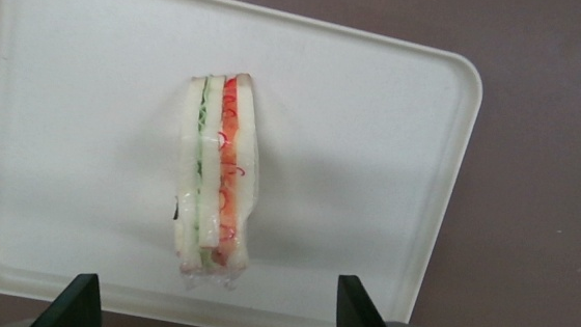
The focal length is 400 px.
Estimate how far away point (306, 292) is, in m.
0.355
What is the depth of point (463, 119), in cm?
33.0
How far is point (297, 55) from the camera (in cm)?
31.2
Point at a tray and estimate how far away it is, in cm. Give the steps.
Pixel: (90, 52)
Edge pixels: (167, 320), (241, 3)
Span in the image = √((241 - 167)² + (320 - 3)²) = 326 px
Real span ≈ 27.2 cm
Distance = focal length · real span / span in the image = 400 · 27.2 / 326 = 33.4 cm
